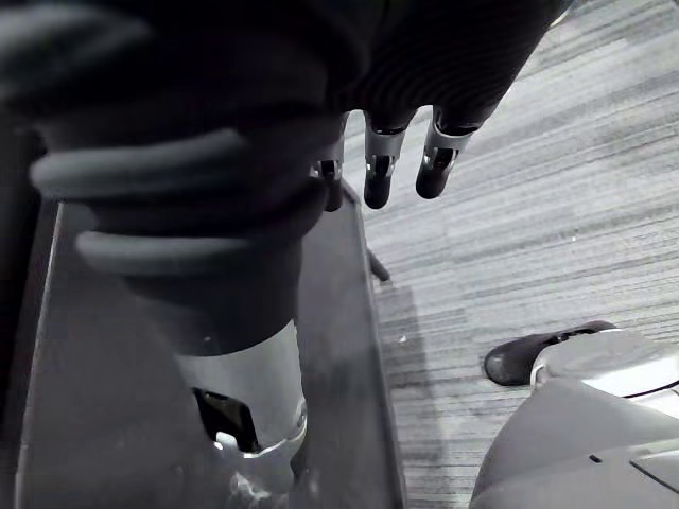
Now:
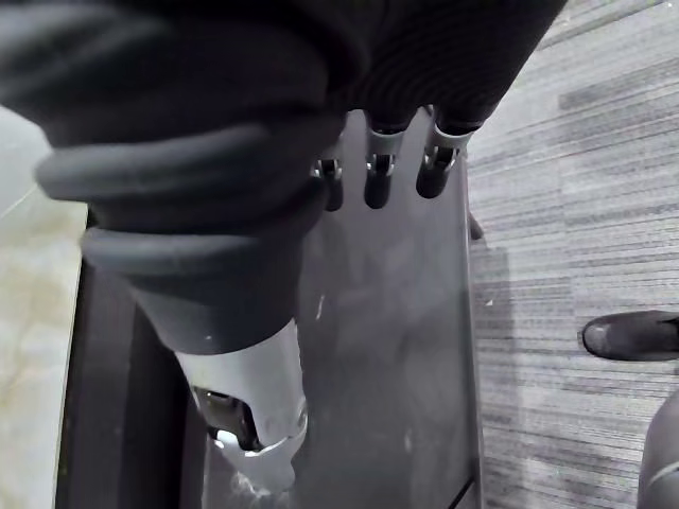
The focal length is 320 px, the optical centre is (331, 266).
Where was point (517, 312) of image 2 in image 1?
[426, 345]
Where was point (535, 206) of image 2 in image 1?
[428, 248]
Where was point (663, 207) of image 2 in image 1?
[526, 243]
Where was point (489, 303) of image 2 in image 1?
[403, 339]
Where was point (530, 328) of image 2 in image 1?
[440, 358]
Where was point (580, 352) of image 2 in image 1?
[484, 377]
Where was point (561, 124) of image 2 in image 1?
hidden
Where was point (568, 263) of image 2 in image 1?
[461, 296]
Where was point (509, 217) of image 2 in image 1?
[410, 260]
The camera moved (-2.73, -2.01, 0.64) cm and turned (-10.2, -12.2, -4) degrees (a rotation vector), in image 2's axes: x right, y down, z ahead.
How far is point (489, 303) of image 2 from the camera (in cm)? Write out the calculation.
Match in image 1: (403, 339)
Lens distortion: small
Corrected for the turn = (403, 339) rotated by (10.2, 12.2, 4) degrees = (473, 291)
Parallax in x = 473 − 489 = -16 px
Pixels from centre = 473 − 331 = 142 px
Depth = (focal length × move right − pixels from centre × move ahead) / parallax = (320 × (-2.73) − 142 × 0.64) / (-16) = (-873.6 − 90.88) / (-16) = -964.48 / (-16) = 60.3 cm
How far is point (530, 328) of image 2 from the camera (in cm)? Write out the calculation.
Match in image 1: (440, 358)
Lens distortion: small
Corrected for the turn = (440, 358) rotated by (10.2, 12.2, 4) degrees = (512, 315)
Parallax in x = 512 − 530 = -18 px
Pixels from centre = 512 − 331 = 181 px
Depth = (focal length × move right − pixels from centre × move ahead) / parallax = (320 × (-2.73) − 181 × 0.64) / (-18) = (-873.6 − 115.84) / (-18) = -989.44 / (-18) = 55.0 cm
